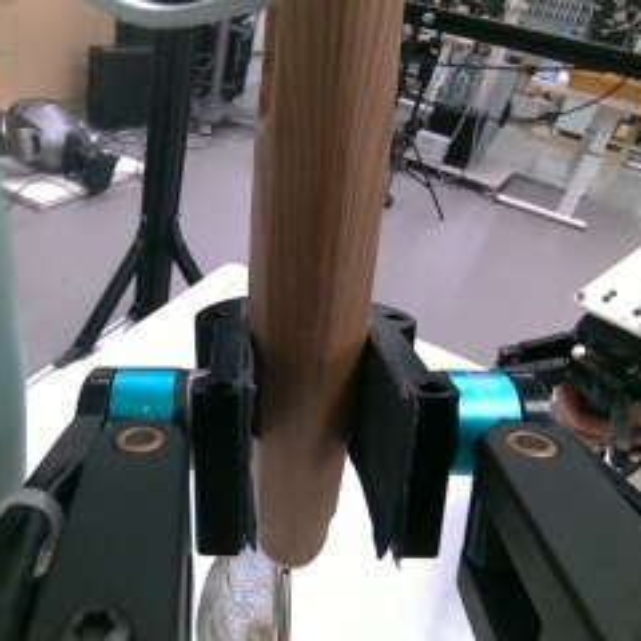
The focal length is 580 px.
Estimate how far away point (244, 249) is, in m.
2.411
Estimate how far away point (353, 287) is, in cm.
8.7
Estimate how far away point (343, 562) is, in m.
0.488
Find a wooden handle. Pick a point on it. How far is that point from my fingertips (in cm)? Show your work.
Where the fingertips would meet: pixel (292, 357), depth ≈ 11.4 cm
Wooden handle: pixel (324, 134), depth ≈ 7.7 cm
Forward = object depth − fingertip depth = 7.7 − 11.4 = -3.7 cm
Right of the fingertips ≈ 0.1 cm
Down from the fingertips ≈ -3.2 cm
Total distance = √(forward² + right² + down²) = √((-3.7)² + 0.1² + (-3.2)²) = 4.9 cm
